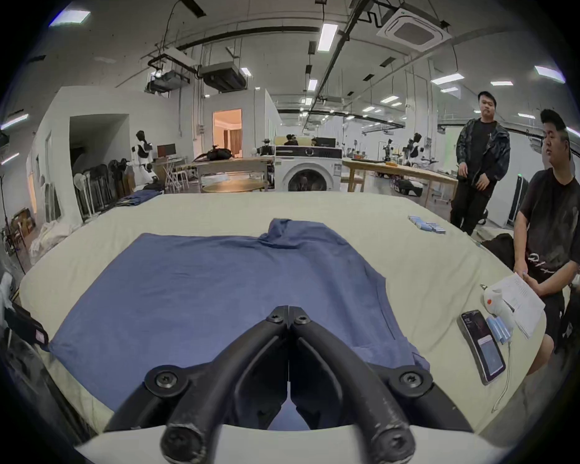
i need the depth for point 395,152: The scene depth at point 395,152 is 549.6 cm.
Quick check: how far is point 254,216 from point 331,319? Measured in 3D, the distance from point 254,216 to point 331,319 is 47.4 cm.
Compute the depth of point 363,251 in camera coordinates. In this image, the depth of point 363,251 is roughly 43.3 cm.
